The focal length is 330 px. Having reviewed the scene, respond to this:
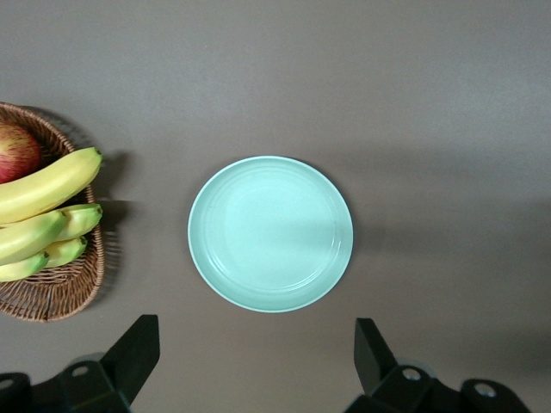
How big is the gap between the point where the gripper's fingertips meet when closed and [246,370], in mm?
362

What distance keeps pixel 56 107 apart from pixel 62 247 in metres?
0.168

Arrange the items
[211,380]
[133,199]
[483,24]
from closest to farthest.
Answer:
[483,24] → [133,199] → [211,380]

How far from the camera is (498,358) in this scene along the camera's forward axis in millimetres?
453

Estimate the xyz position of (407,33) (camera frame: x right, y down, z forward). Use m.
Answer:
(0.140, -0.192, 0.358)

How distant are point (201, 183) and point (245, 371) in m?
0.279

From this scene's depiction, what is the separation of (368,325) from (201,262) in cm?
30.8

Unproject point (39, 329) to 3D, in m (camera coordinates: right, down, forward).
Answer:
(-0.350, 0.176, 0.484)

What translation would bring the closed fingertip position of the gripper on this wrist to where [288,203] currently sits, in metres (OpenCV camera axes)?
(0.023, -0.070, 0.245)

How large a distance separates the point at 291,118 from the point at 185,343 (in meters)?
0.344

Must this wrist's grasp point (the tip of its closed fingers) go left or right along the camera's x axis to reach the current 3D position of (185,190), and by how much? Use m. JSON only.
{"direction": "left", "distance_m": 0.105}

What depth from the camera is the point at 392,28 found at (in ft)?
1.173

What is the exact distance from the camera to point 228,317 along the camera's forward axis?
0.460m

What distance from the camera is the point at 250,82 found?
380mm

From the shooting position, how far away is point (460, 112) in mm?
375

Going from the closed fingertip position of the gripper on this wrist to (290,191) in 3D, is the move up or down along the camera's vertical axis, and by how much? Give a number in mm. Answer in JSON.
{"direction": "up", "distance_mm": 85}

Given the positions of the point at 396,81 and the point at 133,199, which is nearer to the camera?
the point at 396,81

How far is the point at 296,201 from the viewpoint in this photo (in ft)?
1.339

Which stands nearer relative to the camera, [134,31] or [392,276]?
[134,31]

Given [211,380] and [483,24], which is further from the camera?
[211,380]

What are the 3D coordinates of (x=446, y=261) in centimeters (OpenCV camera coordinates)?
(21.4, 6.6, 42.2)

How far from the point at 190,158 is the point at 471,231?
357 mm

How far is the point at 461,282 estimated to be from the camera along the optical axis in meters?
0.428

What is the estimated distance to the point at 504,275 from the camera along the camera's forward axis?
42.2cm

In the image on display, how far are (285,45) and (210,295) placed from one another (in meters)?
0.327

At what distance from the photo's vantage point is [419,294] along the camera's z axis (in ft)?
1.428

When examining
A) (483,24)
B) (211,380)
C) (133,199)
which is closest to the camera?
(483,24)
